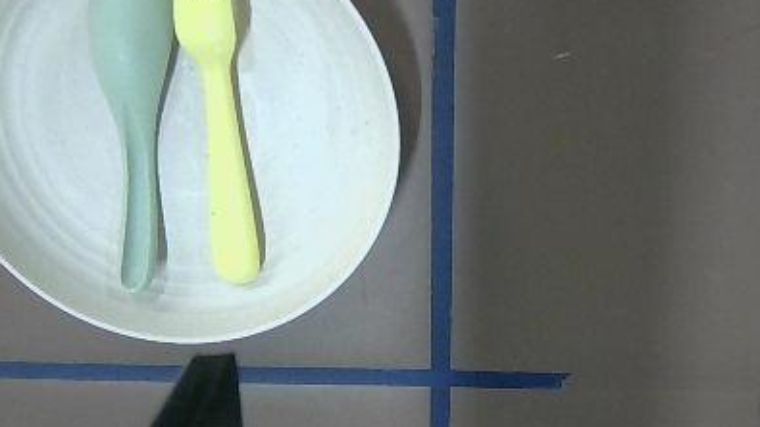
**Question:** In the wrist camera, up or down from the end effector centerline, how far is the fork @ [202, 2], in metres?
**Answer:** up: 0.055 meters

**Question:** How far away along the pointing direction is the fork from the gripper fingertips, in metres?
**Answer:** 0.218 meters

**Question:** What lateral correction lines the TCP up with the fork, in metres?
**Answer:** left: 0.113 meters

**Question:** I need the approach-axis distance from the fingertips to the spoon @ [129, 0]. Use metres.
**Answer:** 0.221 meters

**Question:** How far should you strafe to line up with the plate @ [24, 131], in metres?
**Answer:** left: 0.202 meters

